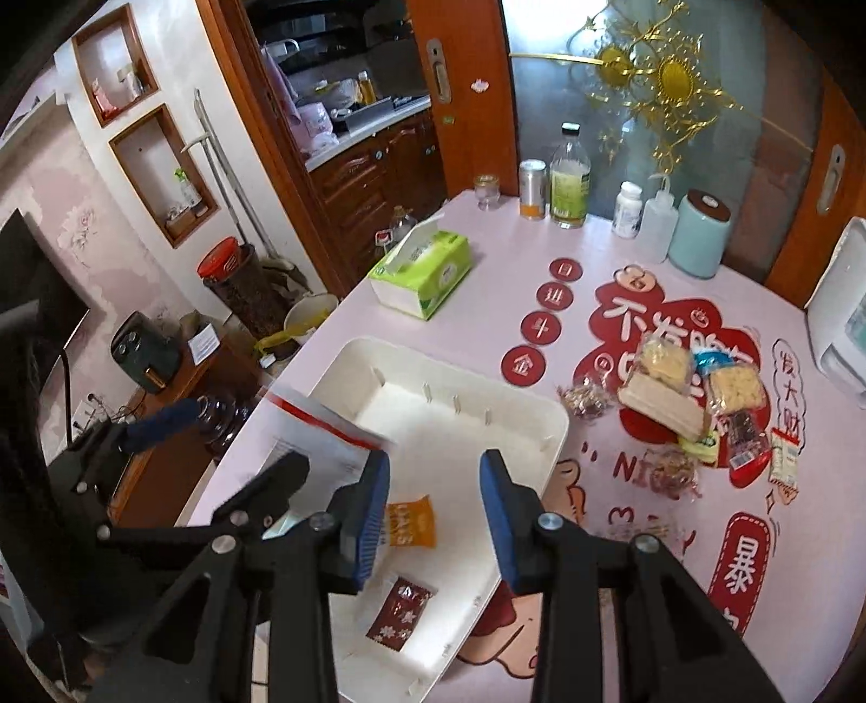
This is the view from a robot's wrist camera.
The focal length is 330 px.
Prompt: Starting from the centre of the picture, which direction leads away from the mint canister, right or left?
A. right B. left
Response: B. left

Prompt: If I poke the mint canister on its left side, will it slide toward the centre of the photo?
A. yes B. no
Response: B. no

